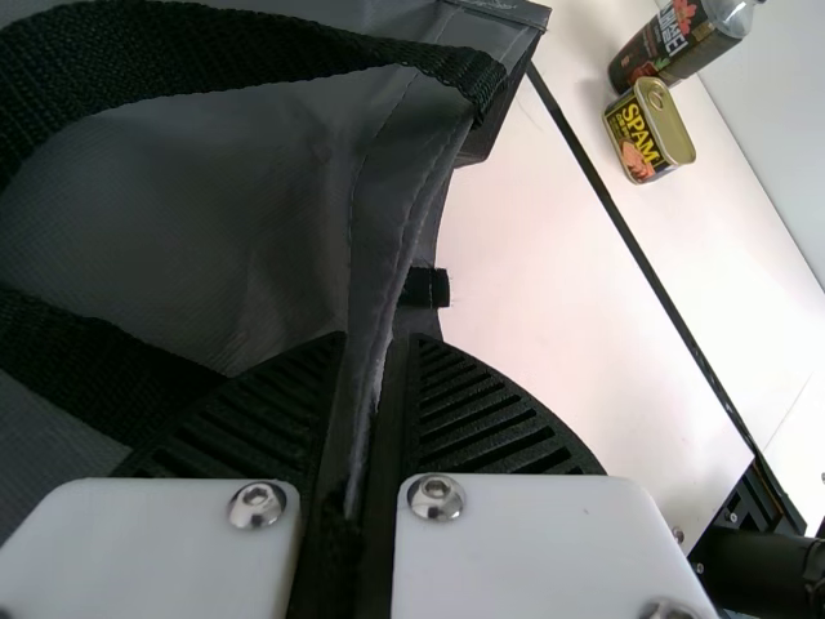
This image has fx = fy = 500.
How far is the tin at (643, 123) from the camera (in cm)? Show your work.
Physical size ≈ 8.4 cm
Edge pixels: (629, 91), (666, 174)
Size in pixels = √((666 - 629)² + (174 - 91)²) = 91 px
Depth = focal length · physical size / size in pixels = 500 · 8.4 / 91 = 46.2 cm
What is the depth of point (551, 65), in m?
0.48
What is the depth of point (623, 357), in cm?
42.6
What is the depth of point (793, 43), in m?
0.55
